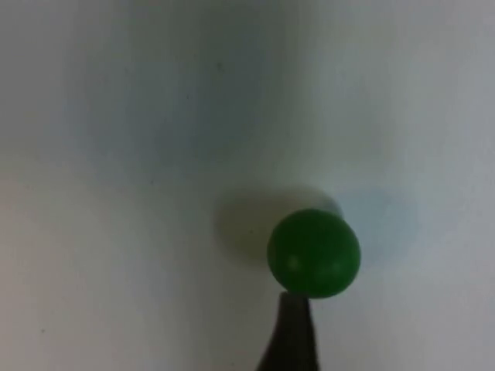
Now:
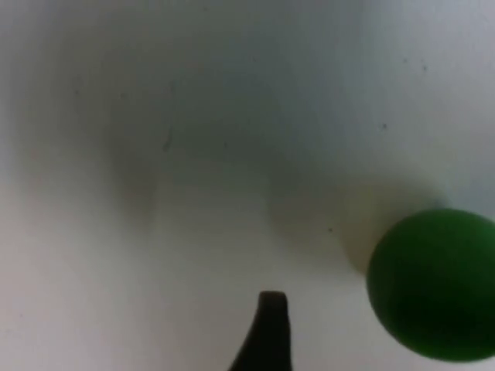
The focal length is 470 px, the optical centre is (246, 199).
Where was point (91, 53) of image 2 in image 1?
[115, 137]
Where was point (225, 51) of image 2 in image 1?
[184, 133]
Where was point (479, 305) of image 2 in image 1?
[316, 256]
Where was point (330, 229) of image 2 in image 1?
[252, 234]
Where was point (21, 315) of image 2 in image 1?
[65, 300]
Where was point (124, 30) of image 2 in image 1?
[132, 124]
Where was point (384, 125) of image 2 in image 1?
[274, 169]
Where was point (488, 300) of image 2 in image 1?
[321, 253]
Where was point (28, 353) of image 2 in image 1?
[67, 329]
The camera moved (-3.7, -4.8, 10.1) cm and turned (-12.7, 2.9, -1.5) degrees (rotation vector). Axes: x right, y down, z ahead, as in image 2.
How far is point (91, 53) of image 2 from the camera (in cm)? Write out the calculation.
In image 1: (115, 137)
Lens distortion: small
Without the rotation = (115, 137) rotated by (12.7, -2.9, 1.5) degrees = (84, 20)
Parallax in y = 20 − 53 = -33 px
Pixels from centre = 20 − 199 = -179 px
Depth = (focal length × move down − pixels from centre × move ahead) / parallax = (470 × (-4.8) − (-179) × 10.1) / (-33) = (-2256 − (-1807.9)) / (-33) = -448.1 / (-33) = 13.6 cm
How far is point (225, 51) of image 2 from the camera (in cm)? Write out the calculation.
In image 1: (184, 133)
Lens distortion: small
Without the rotation = (184, 133) rotated by (12.7, -2.9, 1.5) degrees = (158, 18)
Parallax in x = 158 − 225 = -67 px
Pixels from centre = 158 − 246 = -88 px
Depth = (focal length × move right − pixels from centre × move ahead) / parallax = (470 × (-3.7) − (-88) × 10.1) / (-67) = (-1739 − (-888.8)) / (-67) = -850.2 / (-67) = 12.7 cm
